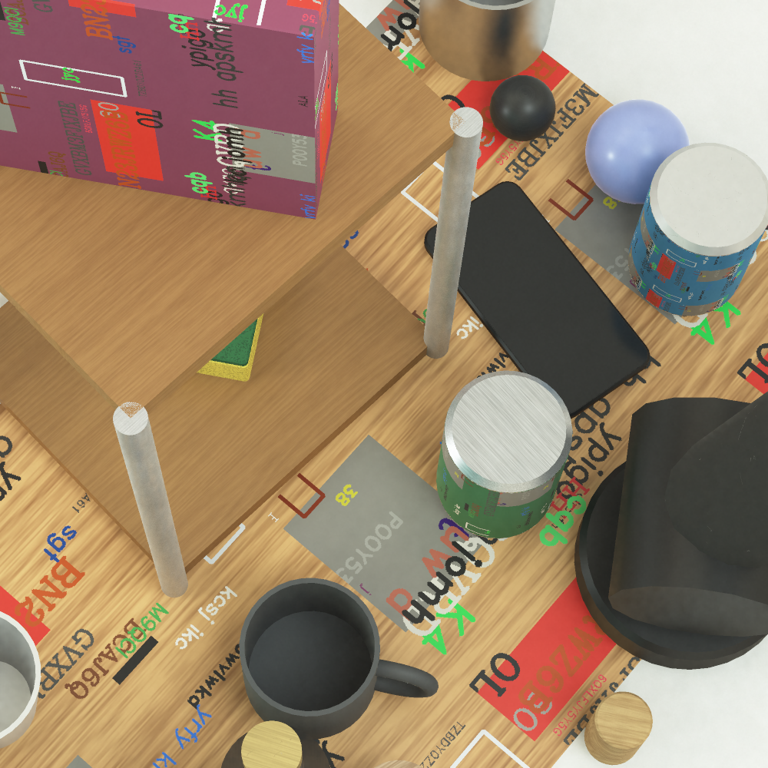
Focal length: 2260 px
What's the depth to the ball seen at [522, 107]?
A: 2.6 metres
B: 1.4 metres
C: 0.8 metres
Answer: B
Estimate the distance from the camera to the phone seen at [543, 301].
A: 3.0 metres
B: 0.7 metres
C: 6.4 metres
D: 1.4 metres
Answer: D
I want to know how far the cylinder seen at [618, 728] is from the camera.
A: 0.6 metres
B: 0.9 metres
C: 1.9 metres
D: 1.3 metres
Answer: D
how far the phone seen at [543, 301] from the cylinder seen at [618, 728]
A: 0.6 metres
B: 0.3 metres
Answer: B
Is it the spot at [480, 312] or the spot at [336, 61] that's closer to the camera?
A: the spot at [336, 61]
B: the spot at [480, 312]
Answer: A
